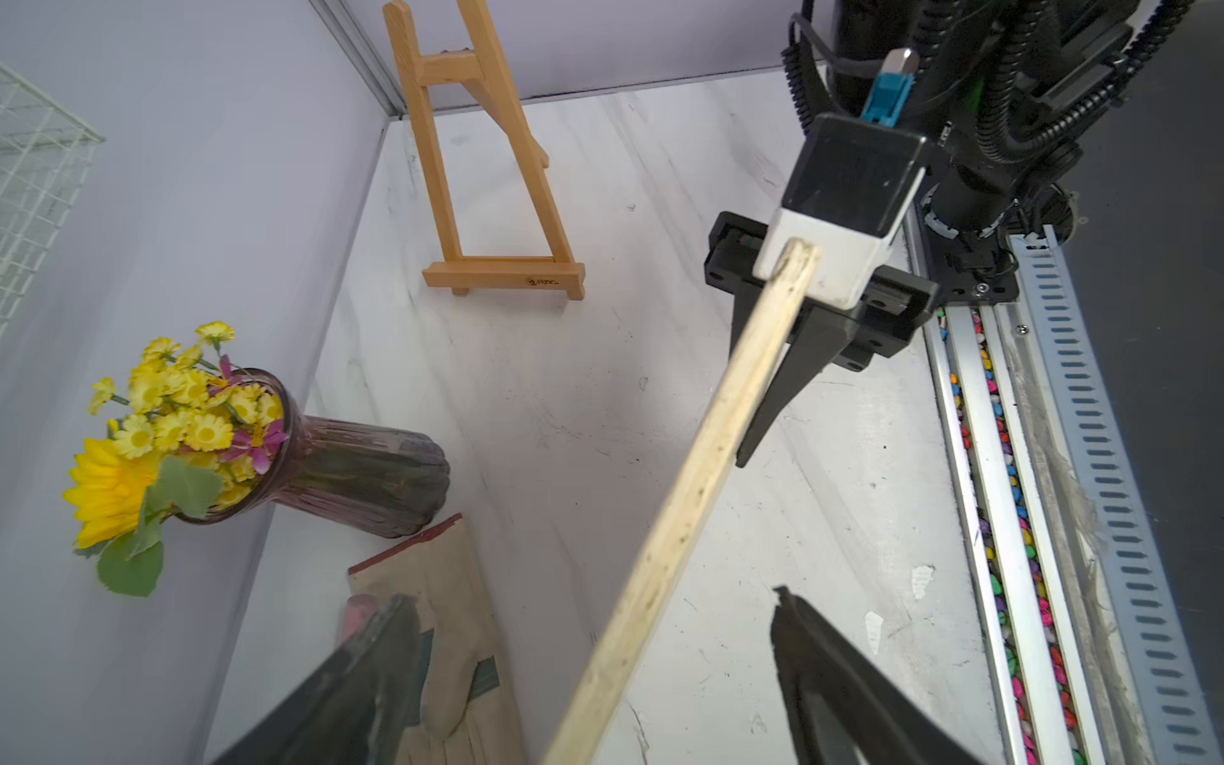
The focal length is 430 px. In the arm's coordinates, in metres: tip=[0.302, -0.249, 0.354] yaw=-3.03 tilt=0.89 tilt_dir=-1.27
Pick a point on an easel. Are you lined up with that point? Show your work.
Easel: at (478, 67)
Where the gripper would land, going straight down: (607, 618)
Gap right in the image: about -0.135 m
Gap up in the image: about 0.385 m
Image right, in the arm's axes = (cos(yaw), sin(yaw)) = (cos(-3.03), sin(-3.03)) = (-0.994, -0.111)
Image up, in the arm's axes = (-sin(yaw), cos(yaw)) = (0.111, -0.994)
Move = gap right * image right + gap up * image up = -0.135 * (-0.994, -0.111) + 0.385 * (0.111, -0.994) = (0.177, -0.368) m
Target = tip + move = (0.302, -0.249) + (0.177, -0.368) = (0.479, -0.617) m
Length of the move = sqrt(0.177^2 + (-0.368)^2) = 0.408 m
Lined up (within 0.02 m)? 0.408 >= 0.02, so no
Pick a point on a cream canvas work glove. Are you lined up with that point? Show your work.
Cream canvas work glove: at (461, 728)
Where the gripper would land, going straight down: (607, 618)
Gap right in the image: about -0.199 m
Gap up in the image: about -0.111 m
Image right, in the arm's axes = (cos(yaw), sin(yaw)) = (cos(-3.03), sin(-3.03)) = (-0.994, -0.111)
Image up, in the arm's axes = (-sin(yaw), cos(yaw)) = (0.111, -0.994)
Move = gap right * image right + gap up * image up = -0.199 * (-0.994, -0.111) + (-0.111) * (0.111, -0.994) = (0.185, 0.132) m
Target = tip + move = (0.302, -0.249) + (0.185, 0.132) = (0.487, -0.117) m
Length of the move = sqrt(0.185^2 + 0.132^2) = 0.227 m
Lined up (within 0.02 m)? 0.227 >= 0.02, so no
